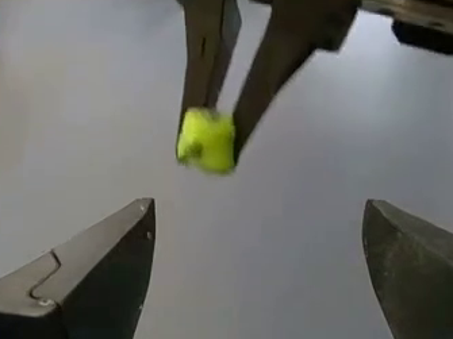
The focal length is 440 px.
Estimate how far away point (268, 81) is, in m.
0.17
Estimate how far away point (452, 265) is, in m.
0.07
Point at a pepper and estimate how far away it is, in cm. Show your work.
Pixel: (207, 142)
Edges: (202, 170), (215, 111)
Span in pixels = √((215 − 202)² + (170 − 111)²) = 60 px
Actual span ≈ 2.3 cm
Depth = focal length × actual span / span in pixels = 440 × 2.3 / 60 = 16.9 cm
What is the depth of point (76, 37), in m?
0.49
